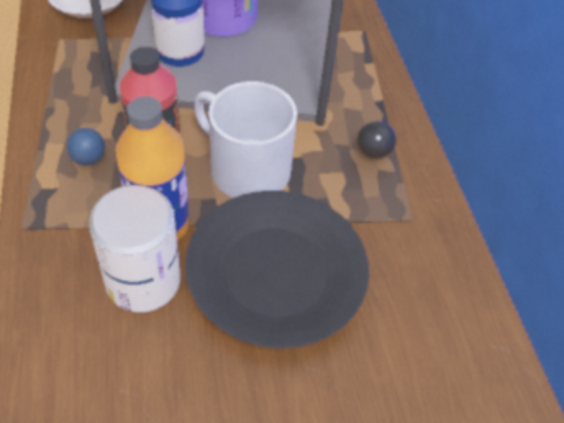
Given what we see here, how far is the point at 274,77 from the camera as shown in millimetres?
839

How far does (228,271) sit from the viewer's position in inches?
26.94

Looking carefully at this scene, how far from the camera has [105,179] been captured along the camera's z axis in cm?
74.7

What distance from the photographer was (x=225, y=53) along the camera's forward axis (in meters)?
0.86

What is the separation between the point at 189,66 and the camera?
0.84 metres

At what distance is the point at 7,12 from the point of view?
1904 mm

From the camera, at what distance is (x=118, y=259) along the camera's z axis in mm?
579

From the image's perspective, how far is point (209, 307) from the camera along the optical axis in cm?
64.5

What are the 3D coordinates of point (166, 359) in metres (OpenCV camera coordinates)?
(-0.106, 0.136, 0.632)

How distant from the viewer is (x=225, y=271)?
26.93 inches
